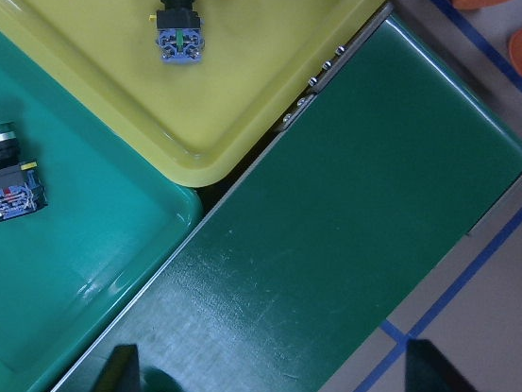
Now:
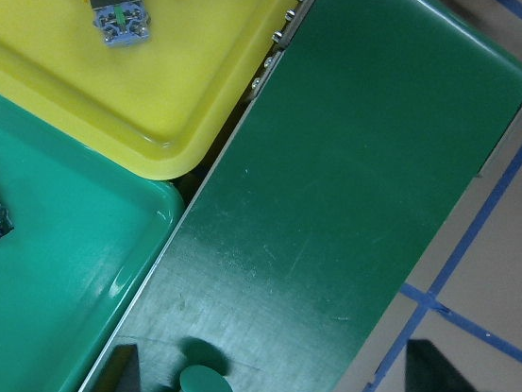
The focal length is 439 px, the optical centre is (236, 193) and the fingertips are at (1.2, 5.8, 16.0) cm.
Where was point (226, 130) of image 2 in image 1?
[251, 154]
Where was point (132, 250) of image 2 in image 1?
[145, 247]
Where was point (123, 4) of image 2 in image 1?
[184, 29]
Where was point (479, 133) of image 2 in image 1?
[474, 197]
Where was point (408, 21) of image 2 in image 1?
[427, 87]
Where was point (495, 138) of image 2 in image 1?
[487, 204]
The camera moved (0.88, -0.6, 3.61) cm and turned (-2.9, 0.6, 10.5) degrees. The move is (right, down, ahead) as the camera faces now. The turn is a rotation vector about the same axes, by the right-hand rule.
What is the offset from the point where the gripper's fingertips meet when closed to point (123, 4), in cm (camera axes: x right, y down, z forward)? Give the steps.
Match in image 1: (184, 29)
Lens distortion: small
Corrected for the turn = (184, 29) rotated by (2.9, -0.6, -10.5) degrees = (147, 16)
Parallax in x = 147 − 123 = 24 px
Pixels from centre = 147 − 236 = -89 px
Depth = (focal length × move right − pixels from centre × move ahead) ÷ parallax = (439 × 0.88 − (-89) × 3.61) ÷ 24 = (386.32 − (-321.29)) ÷ 24 = 707.61 ÷ 24 = 29.5 cm
Right of the camera = (x − centre x) × depth ÷ focal length = (123 − 236) × 29.5 ÷ 439 = -7.6 cm
Down from the camera = (y − centre y) × depth ÷ focal length = (4 − 193) × 29.5 ÷ 439 = -12.7 cm
Offset = (right, down, depth) − fingertips = (-7.6, -12.7, 29.5) − (1.2, 5.8, 16.0) = (-8.8, -18.5, 13.5) cm
Would closing now pinch that exact spot? no
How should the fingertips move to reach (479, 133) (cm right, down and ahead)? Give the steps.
Match in image 1: (474, 197)
Lens distortion: small
Corrected for the turn = (474, 197) rotated by (2.9, -0.6, -10.5) degrees = (464, 132)
Parallax in x = 464 − 479 = -15 px
Pixels from centre = 464 − 236 = 228 px
Depth = (focal length × move right − pixels from centre × move ahead) ÷ parallax = (439 × 0.88 − 228 × 3.61) ÷ (-15) = (386.32 − 823.08) ÷ (-15) = -436.76 ÷ (-15) = 29.1 cm
Right of the camera = (x − centre x) × depth ÷ focal length = (479 − 236) × 29.1 ÷ 439 = 16.1 cm
Down from the camera = (y − centre y) × depth ÷ focal length = (133 − 193) × 29.1 ÷ 439 = -4.0 cm
Offset = (right, down, depth) − fingertips = (16.1, -4.0, 29.1) − (1.2, 5.8, 16.0) = (14.9, -9.8, 13.1) cm
Would closing now pinch that exact spot? no
